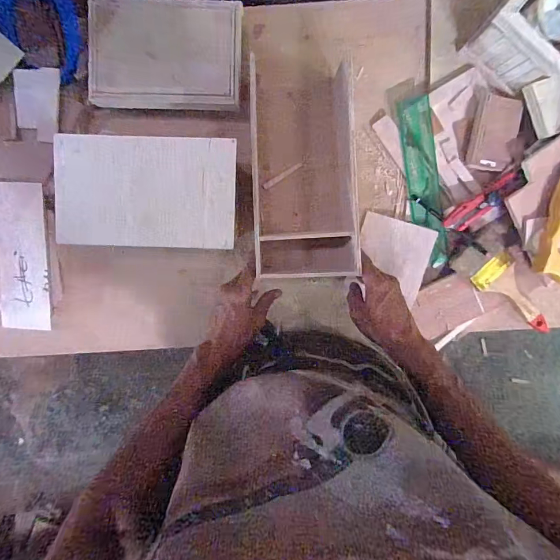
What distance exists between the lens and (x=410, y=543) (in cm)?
21.7

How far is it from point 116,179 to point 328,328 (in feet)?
1.275

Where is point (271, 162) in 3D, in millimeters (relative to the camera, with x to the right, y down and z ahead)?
(-14, -190, 561)

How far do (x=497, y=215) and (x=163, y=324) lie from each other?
56.5 centimetres

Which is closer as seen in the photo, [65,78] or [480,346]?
[65,78]

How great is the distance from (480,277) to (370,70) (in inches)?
14.35

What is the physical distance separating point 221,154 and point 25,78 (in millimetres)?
338

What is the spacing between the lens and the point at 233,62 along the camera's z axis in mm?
498

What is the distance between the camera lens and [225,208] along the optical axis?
44.4 centimetres

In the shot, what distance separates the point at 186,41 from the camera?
18.89 inches

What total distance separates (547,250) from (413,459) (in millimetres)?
415

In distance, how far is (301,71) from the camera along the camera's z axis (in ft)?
1.770

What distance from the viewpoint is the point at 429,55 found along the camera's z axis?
53.5 centimetres

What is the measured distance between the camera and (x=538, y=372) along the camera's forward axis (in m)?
1.511

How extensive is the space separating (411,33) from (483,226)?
32.0cm

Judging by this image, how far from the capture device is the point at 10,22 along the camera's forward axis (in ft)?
1.590

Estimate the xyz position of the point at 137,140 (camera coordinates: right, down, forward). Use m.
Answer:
(-0.177, -0.175, 0.428)

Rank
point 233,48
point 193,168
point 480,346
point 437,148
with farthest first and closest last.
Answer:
point 480,346
point 437,148
point 233,48
point 193,168

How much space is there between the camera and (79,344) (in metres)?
0.595

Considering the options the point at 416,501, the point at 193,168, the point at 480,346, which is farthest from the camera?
the point at 480,346

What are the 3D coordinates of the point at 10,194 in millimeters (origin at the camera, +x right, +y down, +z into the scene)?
(-411, -131, 526)

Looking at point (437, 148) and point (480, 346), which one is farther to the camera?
point (480, 346)
